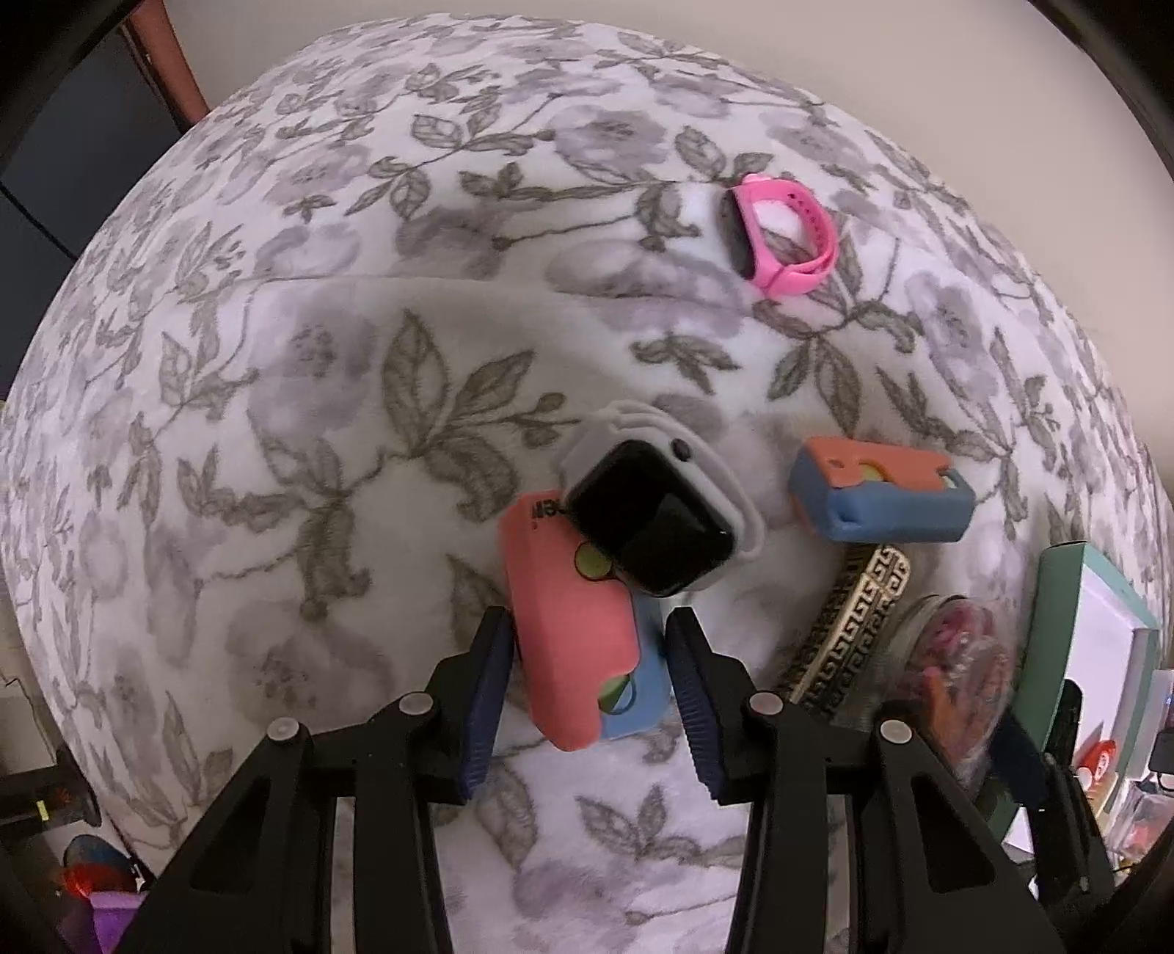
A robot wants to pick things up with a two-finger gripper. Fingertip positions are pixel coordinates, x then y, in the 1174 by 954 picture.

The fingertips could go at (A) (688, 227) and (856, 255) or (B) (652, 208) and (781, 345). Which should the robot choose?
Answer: A

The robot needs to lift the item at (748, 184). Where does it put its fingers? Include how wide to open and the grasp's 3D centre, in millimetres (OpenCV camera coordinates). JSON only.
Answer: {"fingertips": [[699, 196], [847, 283]], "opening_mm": 76, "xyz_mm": [83, -117, 160]}

